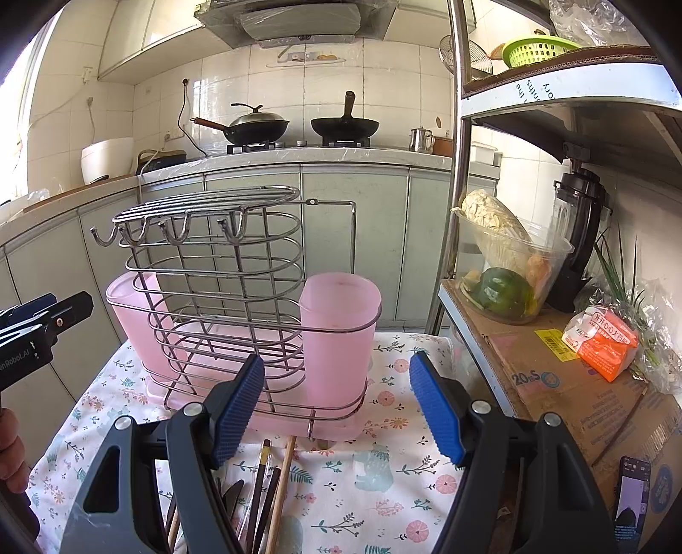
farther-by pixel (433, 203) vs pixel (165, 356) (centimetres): 68.2
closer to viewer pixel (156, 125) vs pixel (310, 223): pixel (310, 223)
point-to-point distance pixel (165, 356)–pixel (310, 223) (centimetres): 79.9
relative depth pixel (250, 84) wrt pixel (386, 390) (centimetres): 80.0
